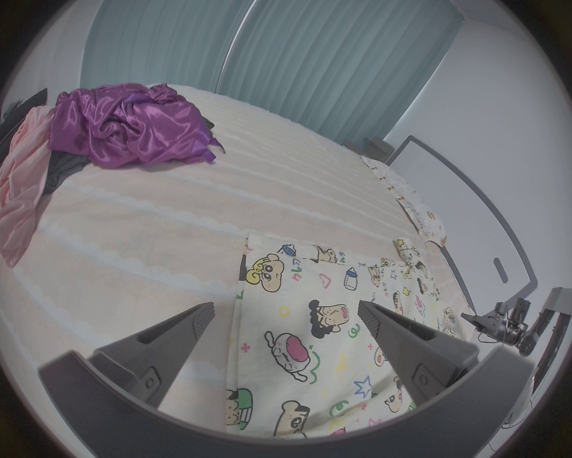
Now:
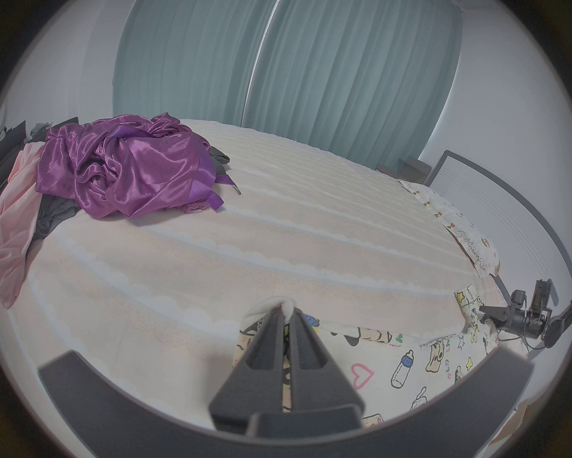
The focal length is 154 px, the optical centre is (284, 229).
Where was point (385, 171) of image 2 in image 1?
[351, 147]
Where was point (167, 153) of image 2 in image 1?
[175, 117]
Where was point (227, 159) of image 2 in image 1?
[212, 125]
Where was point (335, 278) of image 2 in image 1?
[293, 209]
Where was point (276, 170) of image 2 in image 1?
[251, 136]
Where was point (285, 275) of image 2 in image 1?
[261, 203]
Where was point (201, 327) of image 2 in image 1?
[212, 227]
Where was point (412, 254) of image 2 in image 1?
[355, 208]
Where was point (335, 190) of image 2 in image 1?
[299, 156]
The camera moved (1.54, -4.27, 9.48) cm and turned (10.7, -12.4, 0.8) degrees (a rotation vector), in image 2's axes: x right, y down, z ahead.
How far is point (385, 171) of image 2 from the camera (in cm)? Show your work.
In image 1: (351, 147)
Lens distortion: too large to triangulate
Depth: about 122.3 cm
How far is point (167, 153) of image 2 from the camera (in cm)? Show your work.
In image 1: (175, 117)
Lens distortion: too large to triangulate
Depth: about 15.7 cm
